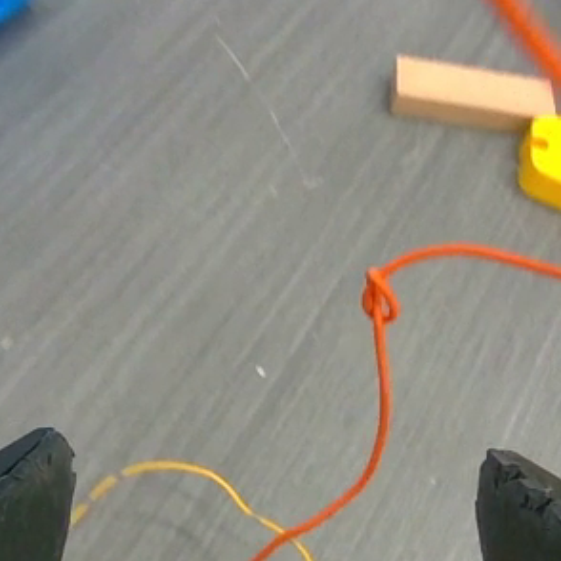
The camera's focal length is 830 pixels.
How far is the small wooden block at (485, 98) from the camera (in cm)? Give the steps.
True size ≈ 7.5 cm
Edge pixels: (395, 84), (553, 110)
Size in the image = √((553 - 395)² + (110 - 84)²) = 160 px
Depth = focal length · true size / size in the image = 830 · 7.5 / 160 = 38.9 cm
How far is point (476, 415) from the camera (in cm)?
30.8
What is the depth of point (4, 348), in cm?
29.3
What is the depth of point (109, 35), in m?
0.379
